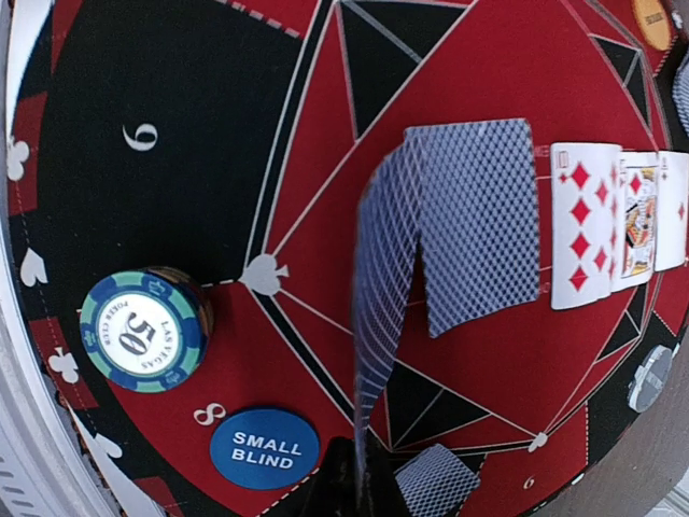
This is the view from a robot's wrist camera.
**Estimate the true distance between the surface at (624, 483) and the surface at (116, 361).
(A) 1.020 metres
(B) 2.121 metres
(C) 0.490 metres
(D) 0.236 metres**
C

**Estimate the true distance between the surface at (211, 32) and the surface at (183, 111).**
0.031 metres

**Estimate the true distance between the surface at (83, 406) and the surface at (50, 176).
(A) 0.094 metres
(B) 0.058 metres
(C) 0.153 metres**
A

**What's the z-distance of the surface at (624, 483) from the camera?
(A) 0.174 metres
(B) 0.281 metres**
B

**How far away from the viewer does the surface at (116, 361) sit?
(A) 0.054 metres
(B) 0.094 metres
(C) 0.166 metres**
B

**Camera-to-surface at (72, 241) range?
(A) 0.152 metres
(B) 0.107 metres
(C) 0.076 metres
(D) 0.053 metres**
B

